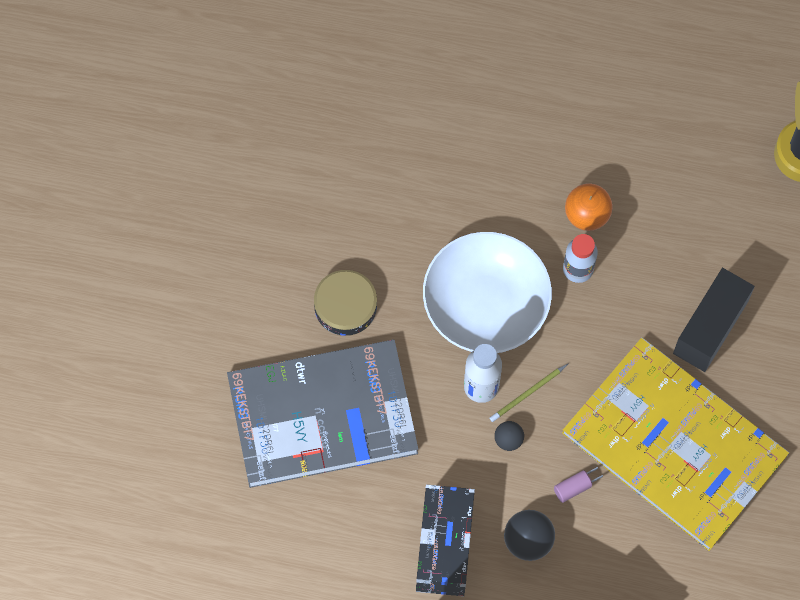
Operator: Has pixel x=317, y=217 got more than 2 meters of space between it and the camera?
Robot: Yes.
Operator: What's the straight distance from the block seen at x=713, y=319 over to the can seen at x=345, y=302? Roughly is fine. Tell me briefly.
Robot: Just about 0.5 meters.
Operator: Estimate the camera's range to the can seen at x=345, y=302. Roughly is fine. Tell me briefly.
Robot: Somewhere near 3.4 meters.
Operator: How far off is the book seen at x=322, y=413 from whoever took this picture? Roughly is fine. Answer in a sentence.
Robot: That's 3.3 meters.
Operator: What's the distance from my viewpoint to the block seen at x=713, y=319? Roughly is fine. Tell me briefly.
Robot: 3.3 meters, roughly.
Operator: Length of the straight line joining the pen seen at x=527, y=393 and pixel x=470, y=518? Roughly is fine. Answer in a sentence.
Robot: That's roughly 0.2 meters.
Operator: quick q: the pen seen at x=527, y=393 under 2.3 meters from the cam?
Robot: No.
